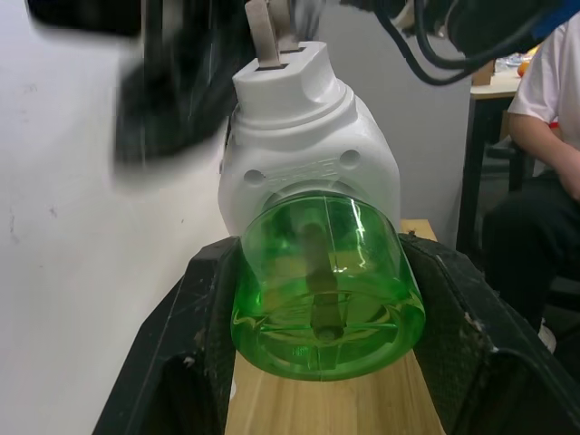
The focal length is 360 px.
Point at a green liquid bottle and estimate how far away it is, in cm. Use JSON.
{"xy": [329, 304], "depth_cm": 7.4}
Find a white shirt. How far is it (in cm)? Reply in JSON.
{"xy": [548, 91], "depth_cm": 89.9}
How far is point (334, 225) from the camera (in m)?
0.081
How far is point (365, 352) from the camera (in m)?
0.080
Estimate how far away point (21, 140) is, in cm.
20.6
